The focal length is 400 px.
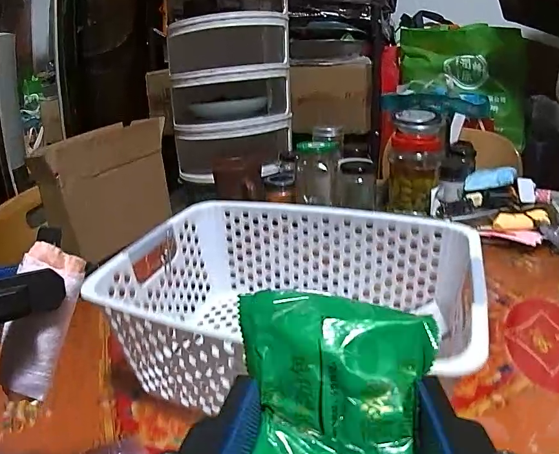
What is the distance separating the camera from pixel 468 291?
0.903 feet

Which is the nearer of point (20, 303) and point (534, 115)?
point (20, 303)

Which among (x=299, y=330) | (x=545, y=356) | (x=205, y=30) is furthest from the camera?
(x=205, y=30)

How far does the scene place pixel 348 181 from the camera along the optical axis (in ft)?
2.055

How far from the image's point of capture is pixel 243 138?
0.722 m

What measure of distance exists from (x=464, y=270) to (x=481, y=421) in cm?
13.7

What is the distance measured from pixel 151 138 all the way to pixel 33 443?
511 millimetres

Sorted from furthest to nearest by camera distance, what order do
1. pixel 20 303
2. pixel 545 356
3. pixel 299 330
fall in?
pixel 545 356, pixel 20 303, pixel 299 330

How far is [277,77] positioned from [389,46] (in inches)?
23.75

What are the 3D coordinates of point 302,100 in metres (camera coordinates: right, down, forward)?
(0.056, -0.359, 1.083)

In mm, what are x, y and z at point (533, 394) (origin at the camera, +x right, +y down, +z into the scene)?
(236, 154, 291)

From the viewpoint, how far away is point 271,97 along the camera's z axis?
0.718 metres

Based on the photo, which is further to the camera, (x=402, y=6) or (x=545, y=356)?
(x=402, y=6)

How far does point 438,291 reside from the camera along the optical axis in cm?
37.6

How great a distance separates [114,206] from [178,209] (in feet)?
0.670

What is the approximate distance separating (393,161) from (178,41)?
45.9cm

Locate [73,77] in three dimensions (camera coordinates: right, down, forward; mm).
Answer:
(-591, -436, 965)

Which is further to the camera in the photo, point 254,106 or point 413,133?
point 254,106

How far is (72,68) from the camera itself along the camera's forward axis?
95.0cm

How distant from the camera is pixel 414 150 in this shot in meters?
0.633

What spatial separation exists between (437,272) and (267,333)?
0.294 m

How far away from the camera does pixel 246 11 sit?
627mm

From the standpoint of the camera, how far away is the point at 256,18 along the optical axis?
64.1cm
